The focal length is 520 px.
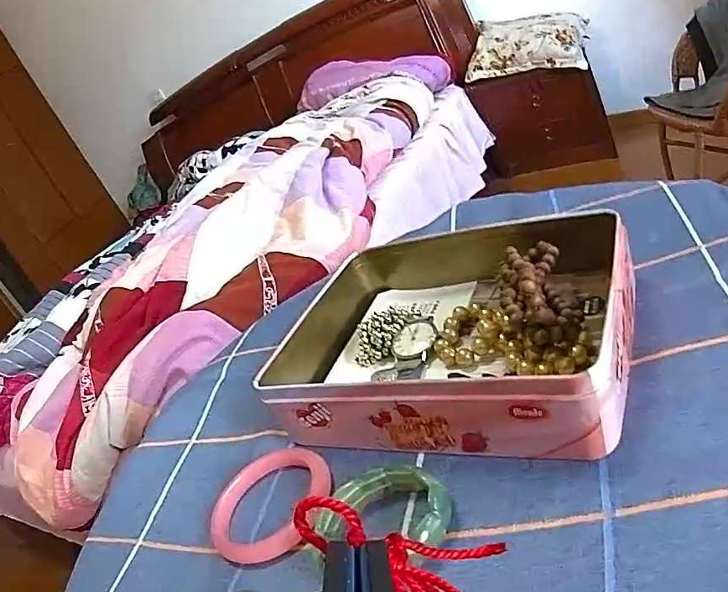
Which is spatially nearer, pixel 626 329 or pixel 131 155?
pixel 626 329

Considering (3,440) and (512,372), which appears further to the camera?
(3,440)

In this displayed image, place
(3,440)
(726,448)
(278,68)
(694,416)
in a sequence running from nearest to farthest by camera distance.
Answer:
(726,448)
(694,416)
(3,440)
(278,68)

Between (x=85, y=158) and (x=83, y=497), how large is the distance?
3272 mm

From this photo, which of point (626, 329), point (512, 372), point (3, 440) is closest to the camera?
point (626, 329)

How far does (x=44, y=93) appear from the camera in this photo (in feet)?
10.017

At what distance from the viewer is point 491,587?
16.8cm

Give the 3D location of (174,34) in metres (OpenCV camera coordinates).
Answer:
(-1.047, -1.580, 2.586)

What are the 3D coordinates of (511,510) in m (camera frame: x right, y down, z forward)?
(0.063, 0.087, 0.195)

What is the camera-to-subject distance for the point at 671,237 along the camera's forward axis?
299mm

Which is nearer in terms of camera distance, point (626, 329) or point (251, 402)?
point (626, 329)

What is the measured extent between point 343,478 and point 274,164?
0.966 m

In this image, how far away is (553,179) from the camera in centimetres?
193.8

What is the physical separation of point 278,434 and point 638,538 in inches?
8.83

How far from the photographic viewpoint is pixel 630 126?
6.839 ft

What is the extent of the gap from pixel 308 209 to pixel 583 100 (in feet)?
4.764

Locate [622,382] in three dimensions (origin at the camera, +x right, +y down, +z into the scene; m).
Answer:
(0.116, 0.033, 0.208)

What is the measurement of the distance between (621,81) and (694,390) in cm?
233.1

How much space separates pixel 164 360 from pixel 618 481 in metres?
0.612

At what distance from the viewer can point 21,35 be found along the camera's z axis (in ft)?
9.189

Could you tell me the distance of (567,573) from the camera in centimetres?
15.9

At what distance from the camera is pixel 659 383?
21.4 cm

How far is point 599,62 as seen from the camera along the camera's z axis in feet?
6.579
